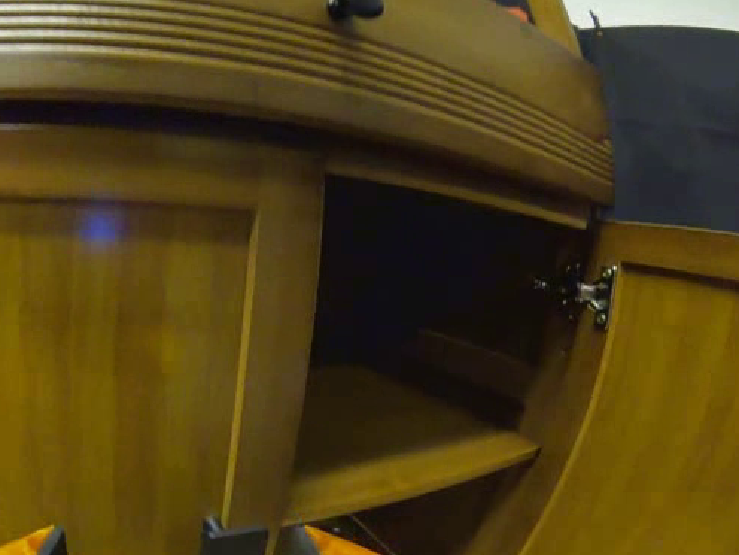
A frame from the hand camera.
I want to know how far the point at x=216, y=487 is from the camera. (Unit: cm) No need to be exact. about 21 cm
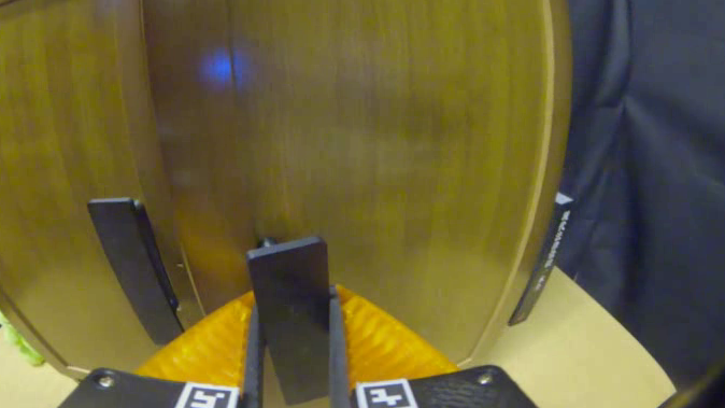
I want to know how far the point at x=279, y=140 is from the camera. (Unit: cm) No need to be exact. about 13 cm
